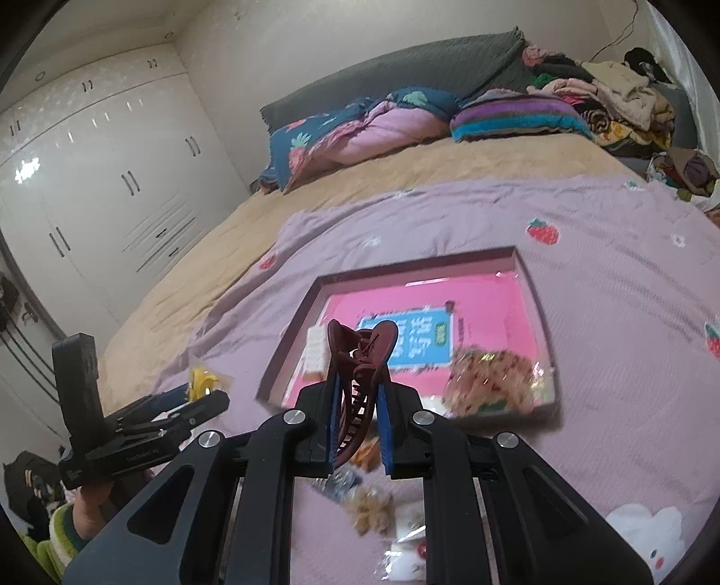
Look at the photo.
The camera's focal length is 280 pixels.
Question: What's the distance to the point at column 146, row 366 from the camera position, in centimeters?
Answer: About 53.8 centimeters.

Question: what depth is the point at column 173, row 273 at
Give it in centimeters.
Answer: About 110.0 centimeters.

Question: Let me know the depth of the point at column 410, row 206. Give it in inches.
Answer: About 23.3 inches.

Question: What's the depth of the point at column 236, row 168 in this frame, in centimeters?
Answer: About 258.1 centimeters.

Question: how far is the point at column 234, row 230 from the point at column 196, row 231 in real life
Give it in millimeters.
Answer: About 1424 millimeters.

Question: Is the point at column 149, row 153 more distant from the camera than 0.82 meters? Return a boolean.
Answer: True

